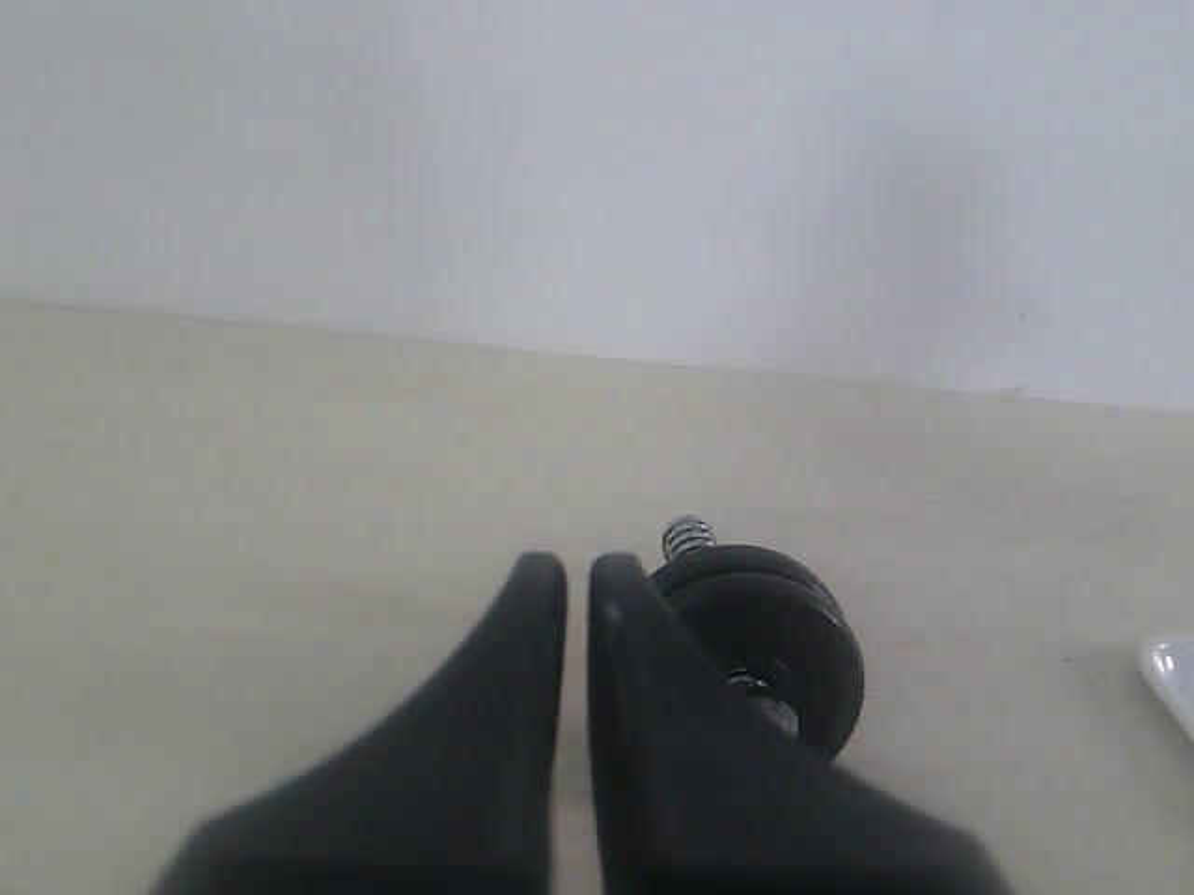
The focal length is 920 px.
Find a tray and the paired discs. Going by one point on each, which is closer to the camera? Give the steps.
Tray: pixel (1172, 672), depth: about 39.1 cm
Paired discs: pixel (784, 627), depth: about 28.2 cm
Compare the depths: 28.2 < 39.1
Answer: paired discs
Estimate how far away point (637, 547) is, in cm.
45.3
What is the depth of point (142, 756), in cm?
32.3
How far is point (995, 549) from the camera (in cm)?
47.2
